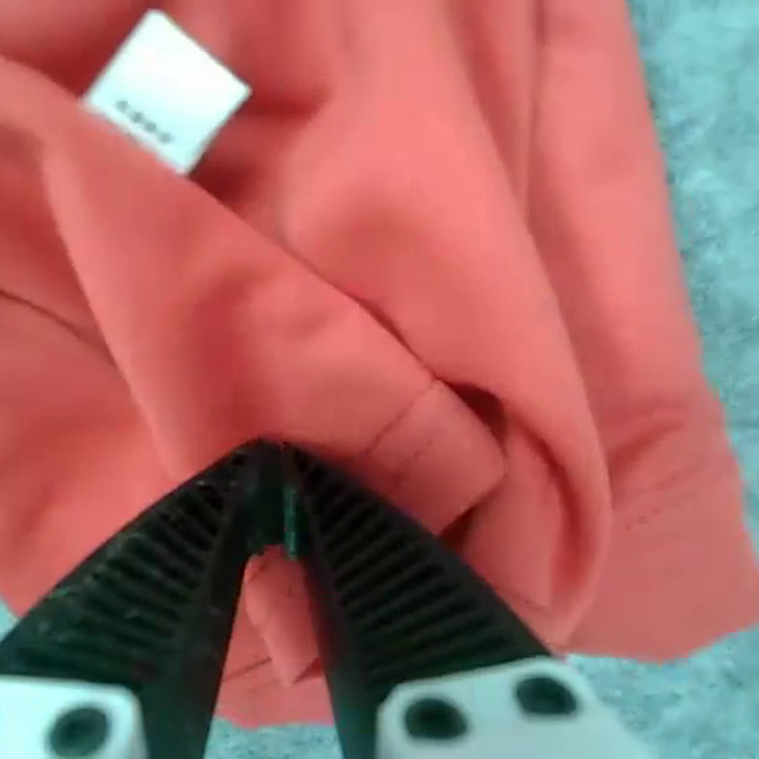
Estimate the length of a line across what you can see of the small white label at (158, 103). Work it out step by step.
True span ≈ 1.7 cm
Edges: (134, 136), (202, 47)
Span in the image = √((202 - 134)² + (136 - 47)²) = 112 px
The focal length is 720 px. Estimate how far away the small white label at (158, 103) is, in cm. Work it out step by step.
Depth = focal length × true span / span in the image = 720 × 1.7 / 112 = 10.9 cm
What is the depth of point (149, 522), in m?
0.106
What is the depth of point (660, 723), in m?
0.190
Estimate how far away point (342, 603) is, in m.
0.093
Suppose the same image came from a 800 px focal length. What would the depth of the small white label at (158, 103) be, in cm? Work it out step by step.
Depth = focal length × true span / span in the image = 800 × 1.7 / 112 = 12.1 cm
